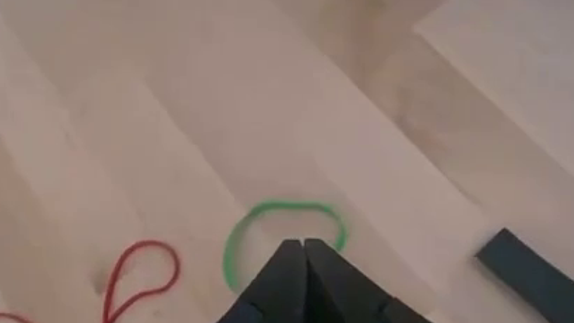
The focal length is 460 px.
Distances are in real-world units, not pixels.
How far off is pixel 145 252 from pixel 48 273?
0.06 m

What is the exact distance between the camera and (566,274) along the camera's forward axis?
226 millimetres

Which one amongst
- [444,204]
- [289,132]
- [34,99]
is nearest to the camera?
[444,204]

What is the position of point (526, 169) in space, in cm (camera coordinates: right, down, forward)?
(12.3, 0.4, 24.5)

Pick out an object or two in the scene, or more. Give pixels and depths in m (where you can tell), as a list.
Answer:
- green band (285, 214)
- small black block (545, 287): 0.217 m

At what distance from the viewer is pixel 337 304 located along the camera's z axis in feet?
0.24

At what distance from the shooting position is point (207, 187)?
0.839 ft

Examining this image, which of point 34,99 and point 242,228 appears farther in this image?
point 34,99

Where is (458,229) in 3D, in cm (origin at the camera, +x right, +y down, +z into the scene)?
(8.7, 3.5, 23.7)

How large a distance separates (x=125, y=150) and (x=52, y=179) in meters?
0.05

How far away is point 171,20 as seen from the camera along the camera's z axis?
0.963 ft

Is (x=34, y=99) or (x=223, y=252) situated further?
(x=34, y=99)

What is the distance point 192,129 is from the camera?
0.878 feet

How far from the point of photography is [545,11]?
27.2 centimetres

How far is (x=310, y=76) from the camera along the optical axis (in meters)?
0.27

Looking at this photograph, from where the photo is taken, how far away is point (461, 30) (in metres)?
0.27

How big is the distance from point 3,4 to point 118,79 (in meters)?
0.11

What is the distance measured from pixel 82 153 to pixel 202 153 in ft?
0.25
